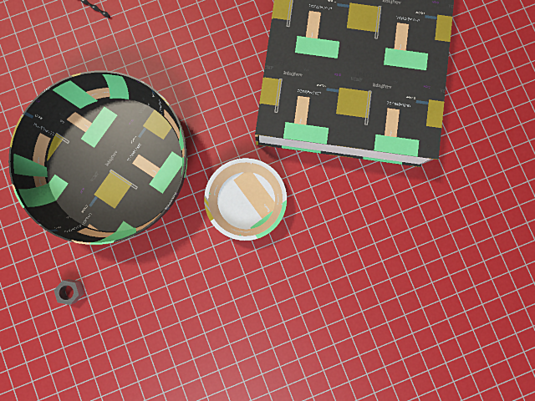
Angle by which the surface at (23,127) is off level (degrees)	84
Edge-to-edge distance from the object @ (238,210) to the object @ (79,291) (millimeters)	108
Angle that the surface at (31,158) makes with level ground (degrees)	72
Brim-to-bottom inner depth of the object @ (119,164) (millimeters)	29
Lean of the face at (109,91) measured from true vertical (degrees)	22
